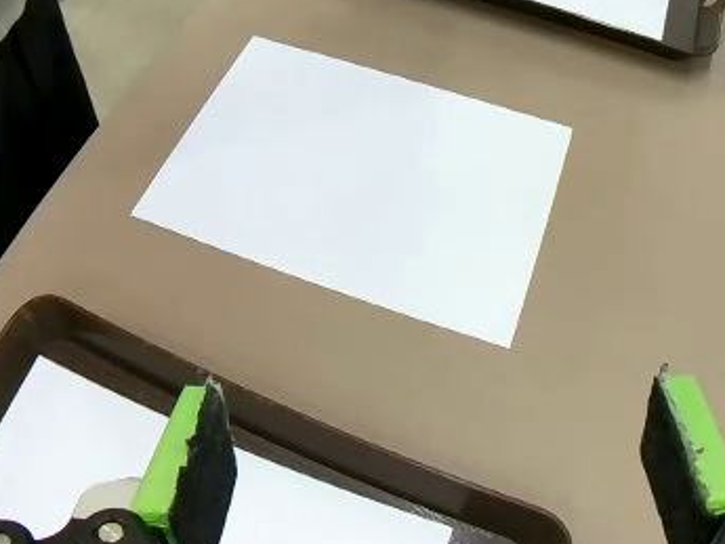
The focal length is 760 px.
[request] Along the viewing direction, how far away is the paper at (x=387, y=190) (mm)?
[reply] 577
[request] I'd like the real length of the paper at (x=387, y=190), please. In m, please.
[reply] 0.29
